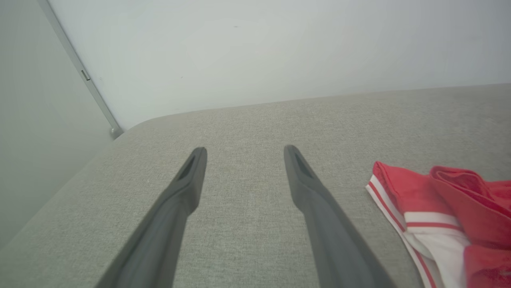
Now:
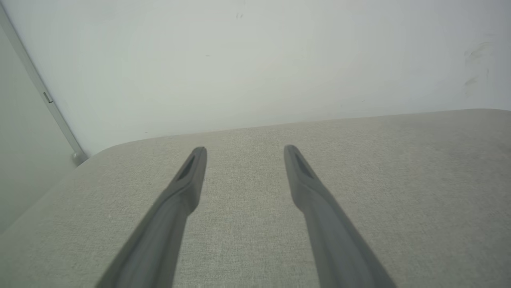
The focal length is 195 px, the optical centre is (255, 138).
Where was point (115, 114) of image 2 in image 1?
[146, 91]
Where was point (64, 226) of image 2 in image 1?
[105, 189]
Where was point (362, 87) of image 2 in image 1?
[405, 58]
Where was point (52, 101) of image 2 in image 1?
[90, 78]
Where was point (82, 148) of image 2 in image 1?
[118, 123]
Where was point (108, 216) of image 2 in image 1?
[146, 180]
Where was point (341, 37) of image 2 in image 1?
[385, 0]
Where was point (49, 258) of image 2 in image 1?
[92, 216]
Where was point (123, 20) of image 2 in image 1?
out of view
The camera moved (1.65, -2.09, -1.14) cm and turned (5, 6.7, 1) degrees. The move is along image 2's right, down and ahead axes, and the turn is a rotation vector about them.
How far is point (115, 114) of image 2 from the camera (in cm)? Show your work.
In image 1: (146, 91)
Lens distortion: small
Corrected for the turn = (146, 91) rotated by (-5, -6.7, -1) degrees = (115, 108)
Parallax in y = 108 - 114 = -6 px, too small to triangulate
Estimated depth ~ 66.3 cm
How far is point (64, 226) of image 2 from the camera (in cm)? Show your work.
In image 1: (105, 189)
Lens distortion: too large to triangulate
Estimated depth ~ 26.1 cm
